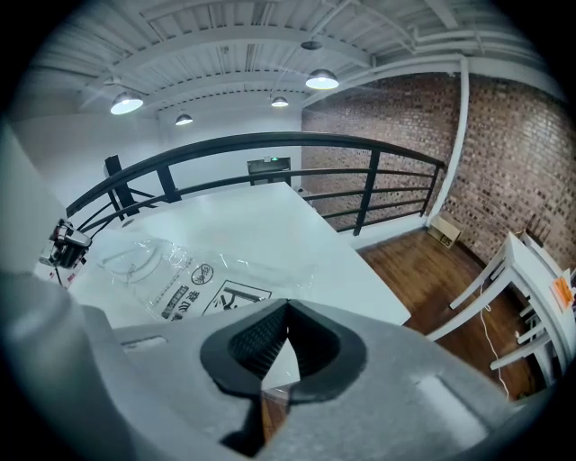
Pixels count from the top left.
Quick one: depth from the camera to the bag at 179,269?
0.21 m.
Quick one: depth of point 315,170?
0.82 m.
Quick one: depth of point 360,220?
1.21 m.
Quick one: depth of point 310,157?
5.05 m.
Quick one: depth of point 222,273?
0.20 m.
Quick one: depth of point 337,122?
3.11 m.
